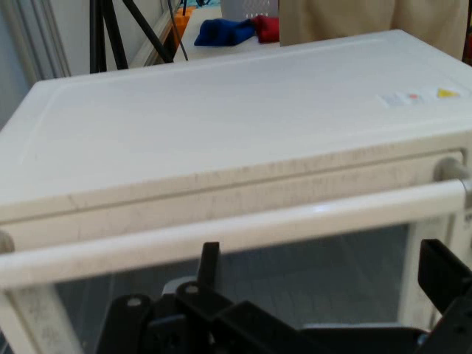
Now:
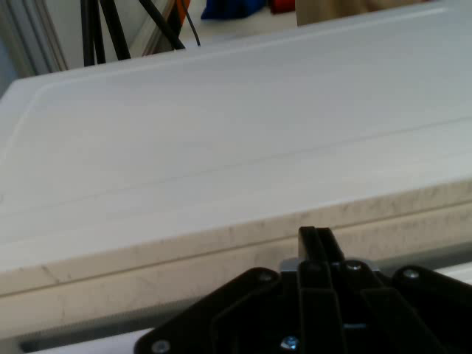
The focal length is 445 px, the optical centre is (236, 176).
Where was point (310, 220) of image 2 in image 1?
[249, 174]
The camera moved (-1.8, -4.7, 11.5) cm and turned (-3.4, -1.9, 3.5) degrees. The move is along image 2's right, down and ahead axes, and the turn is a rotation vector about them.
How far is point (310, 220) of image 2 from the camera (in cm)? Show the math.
Match in image 1: (249, 174)
Lens distortion: small
Corrected for the turn = (249, 174) rotated by (3.4, 1.9, -3.5) degrees = (263, 146)
Parallax in y = 146 - 220 = -74 px
Pixels from centre = 146 - 176 = -30 px
Depth = (focal length * move down - pixels from centre * move ahead) / parallax = (445 * (-4.7) - (-30) * 11.5) / (-74) = (-2091.5 - (-345)) / (-74) = -1746.5 / (-74) = 23.6 cm
